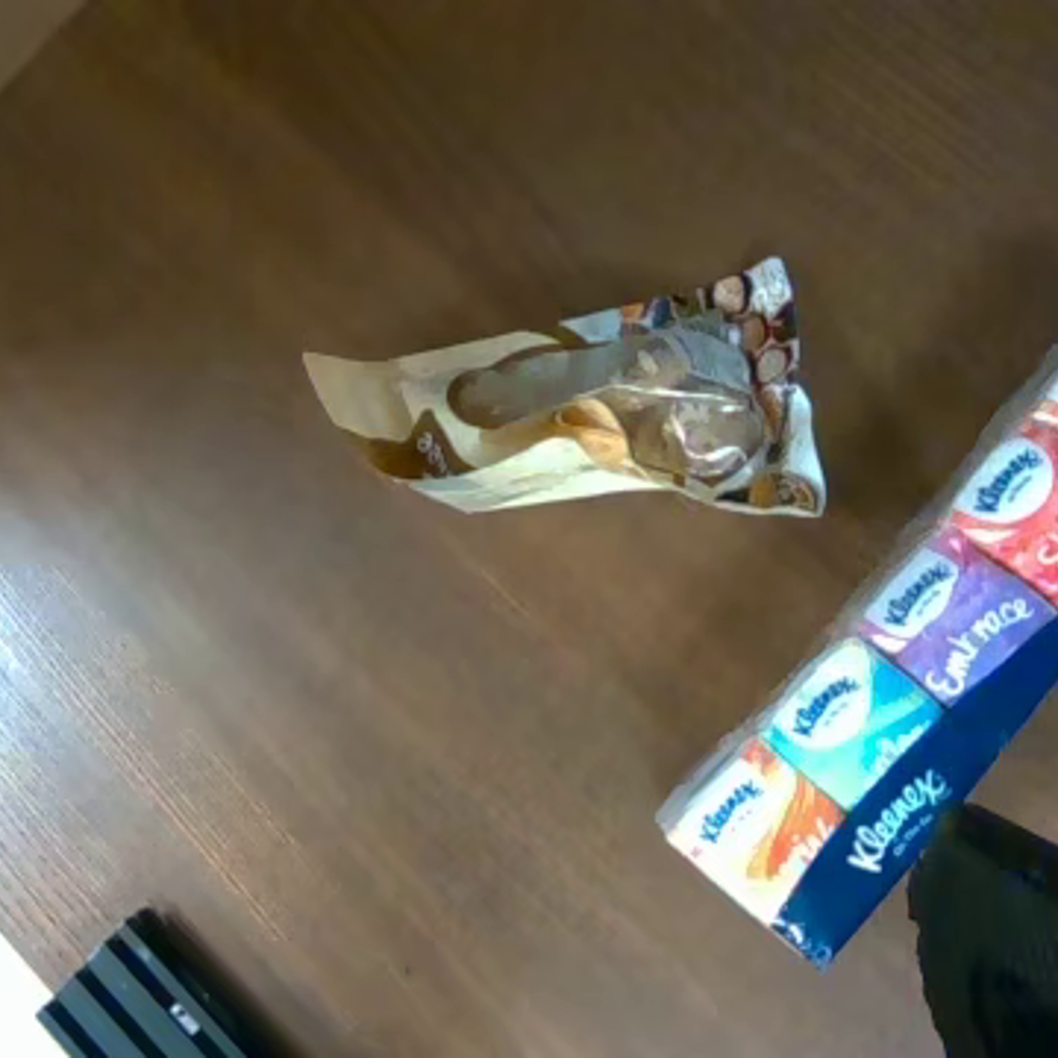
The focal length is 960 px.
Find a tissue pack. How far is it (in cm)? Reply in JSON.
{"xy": [980, 615], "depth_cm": 35.2}
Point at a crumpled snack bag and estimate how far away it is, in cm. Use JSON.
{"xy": [598, 427], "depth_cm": 38.6}
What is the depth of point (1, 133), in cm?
50.0
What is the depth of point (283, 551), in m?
0.453
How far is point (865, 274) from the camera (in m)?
0.431
